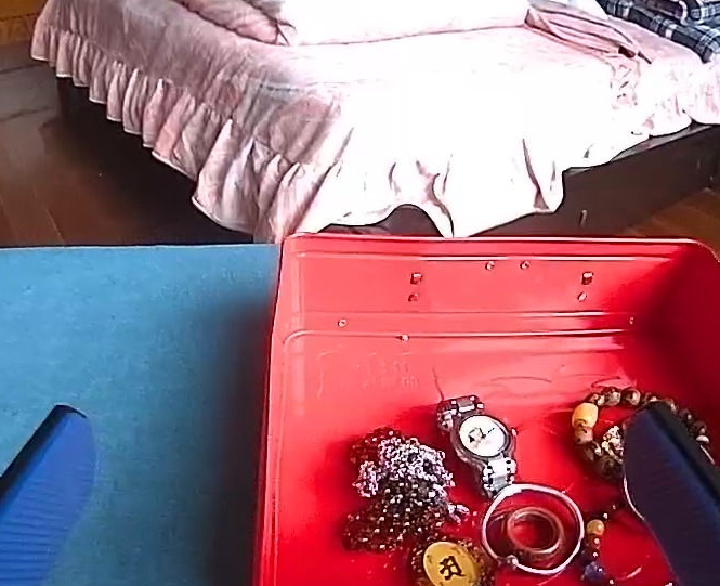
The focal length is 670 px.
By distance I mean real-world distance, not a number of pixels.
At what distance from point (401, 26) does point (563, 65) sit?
33.0 centimetres

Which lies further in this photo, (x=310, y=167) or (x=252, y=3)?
(x=252, y=3)

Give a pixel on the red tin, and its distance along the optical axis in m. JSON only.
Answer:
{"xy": [576, 282], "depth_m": 0.376}

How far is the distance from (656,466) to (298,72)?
0.958m

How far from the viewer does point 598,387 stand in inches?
14.07

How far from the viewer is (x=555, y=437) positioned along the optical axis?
12.84 inches

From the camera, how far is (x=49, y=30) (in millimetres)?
1994

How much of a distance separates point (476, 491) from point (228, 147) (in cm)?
89.9

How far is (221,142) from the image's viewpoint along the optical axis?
1095mm

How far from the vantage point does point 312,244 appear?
348 millimetres

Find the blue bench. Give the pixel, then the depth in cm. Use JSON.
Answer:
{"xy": [100, 349], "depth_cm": 35.7}

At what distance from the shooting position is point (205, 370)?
13.86 inches

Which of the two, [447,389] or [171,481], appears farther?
[447,389]

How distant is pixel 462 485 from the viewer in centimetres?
29.6

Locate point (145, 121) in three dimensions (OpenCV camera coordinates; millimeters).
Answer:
(-459, -357, 1335)

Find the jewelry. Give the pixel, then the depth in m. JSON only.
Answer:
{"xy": [511, 500], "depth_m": 0.289}

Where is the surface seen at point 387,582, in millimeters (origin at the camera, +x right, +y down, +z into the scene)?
(11, 118, 254)

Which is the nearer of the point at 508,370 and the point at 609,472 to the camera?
the point at 609,472

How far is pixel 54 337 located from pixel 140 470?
0.117 metres

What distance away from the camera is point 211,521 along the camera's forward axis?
0.901ft
